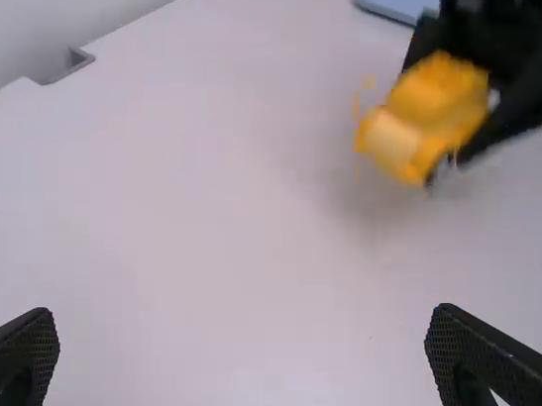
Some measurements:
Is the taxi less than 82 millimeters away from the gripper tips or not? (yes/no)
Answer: No
